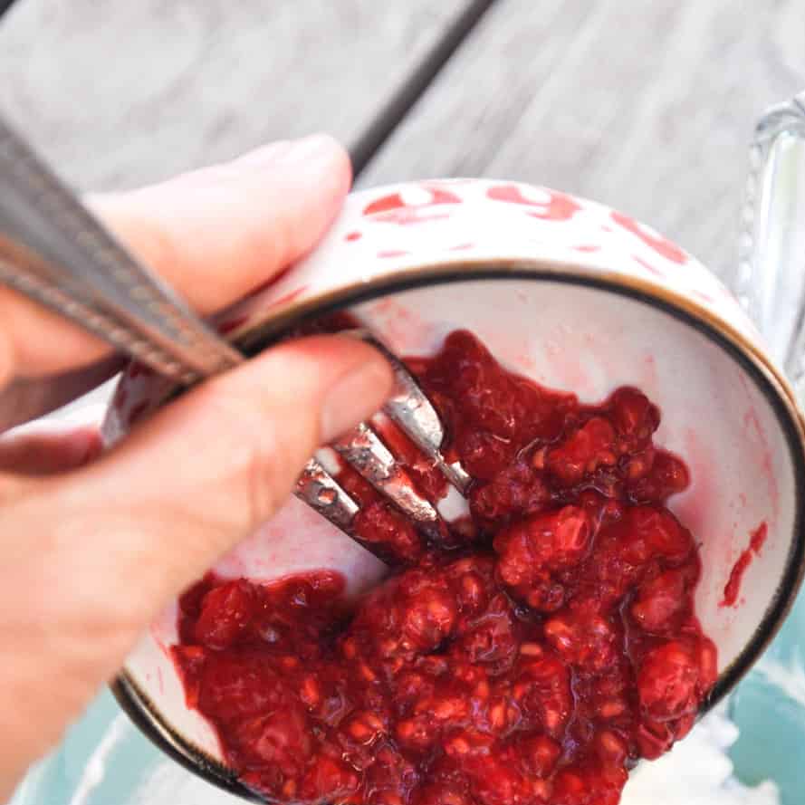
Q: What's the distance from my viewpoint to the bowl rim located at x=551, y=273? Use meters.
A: 0.288 m
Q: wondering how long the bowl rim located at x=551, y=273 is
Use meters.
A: 0.102 m
